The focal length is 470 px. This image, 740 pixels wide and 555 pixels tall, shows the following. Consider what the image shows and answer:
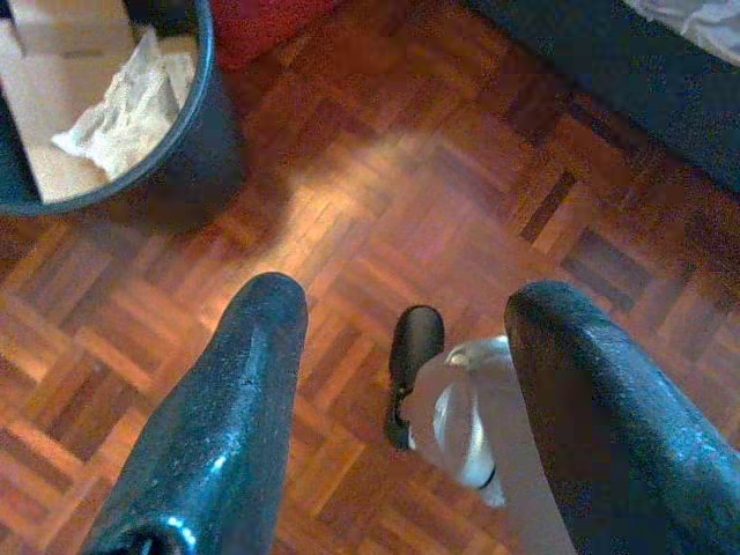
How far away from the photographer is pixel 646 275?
0.67m

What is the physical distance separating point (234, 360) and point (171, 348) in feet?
2.10

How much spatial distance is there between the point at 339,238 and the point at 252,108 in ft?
0.75

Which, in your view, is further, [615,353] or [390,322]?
[390,322]

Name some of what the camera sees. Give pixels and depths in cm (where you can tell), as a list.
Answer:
- waste bin (214, 138)
- wood floor (382, 197): 67.0 cm

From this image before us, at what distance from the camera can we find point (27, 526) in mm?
628

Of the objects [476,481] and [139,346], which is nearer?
[476,481]

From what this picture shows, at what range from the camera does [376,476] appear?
25.36 inches

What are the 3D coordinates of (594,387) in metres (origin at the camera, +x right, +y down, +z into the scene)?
(0.033, 0.016, 0.067)

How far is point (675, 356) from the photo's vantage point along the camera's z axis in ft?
2.18

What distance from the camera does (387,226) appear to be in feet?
2.19

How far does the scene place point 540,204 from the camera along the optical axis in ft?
2.21

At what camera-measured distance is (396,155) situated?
2.215ft

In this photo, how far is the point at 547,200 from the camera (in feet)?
2.22

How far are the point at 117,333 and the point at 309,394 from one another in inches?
11.06

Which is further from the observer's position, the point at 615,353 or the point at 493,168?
the point at 493,168

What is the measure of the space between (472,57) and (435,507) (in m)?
0.65

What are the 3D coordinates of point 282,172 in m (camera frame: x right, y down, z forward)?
(-0.122, -0.148, 0.670)
